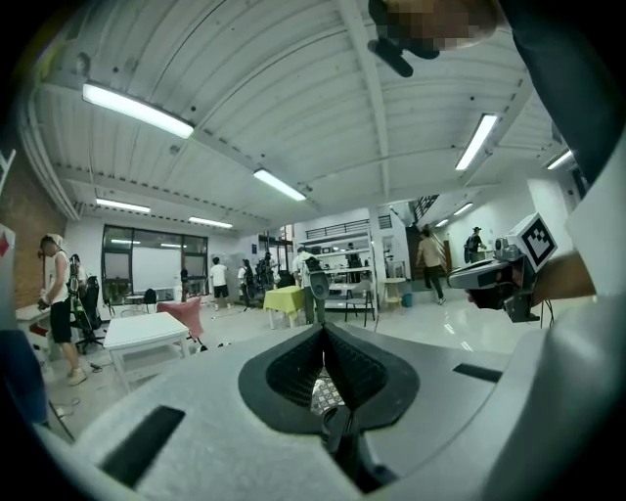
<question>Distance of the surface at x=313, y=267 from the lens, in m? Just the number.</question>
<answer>2.509</answer>
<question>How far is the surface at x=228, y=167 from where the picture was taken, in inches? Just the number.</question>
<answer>79.6</answer>
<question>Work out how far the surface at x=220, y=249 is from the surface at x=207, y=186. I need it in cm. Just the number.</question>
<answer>275.4</answer>
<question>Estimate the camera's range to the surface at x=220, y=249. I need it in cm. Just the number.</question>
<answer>453.9</answer>
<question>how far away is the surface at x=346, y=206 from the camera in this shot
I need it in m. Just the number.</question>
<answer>3.833</answer>
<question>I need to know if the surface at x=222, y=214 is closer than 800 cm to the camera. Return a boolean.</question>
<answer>True</answer>
